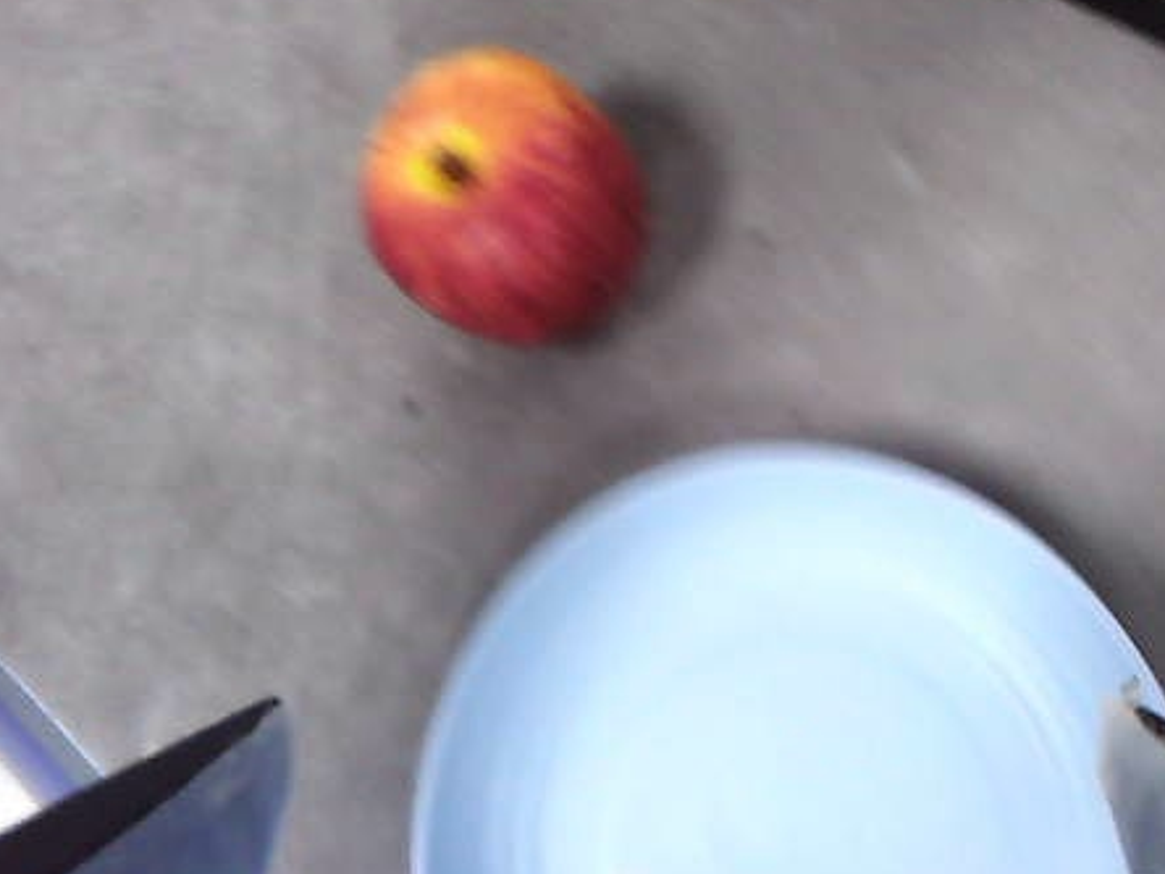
Query: Teleop here, how wide is the apple at 502,192 so I can set the jaws? Report lengths in cm. No need to be exact.
Result: 8 cm
Query: What's the depth to the apple at 502,192? Report lengths in cm. No need to be exact.
Result: 29 cm
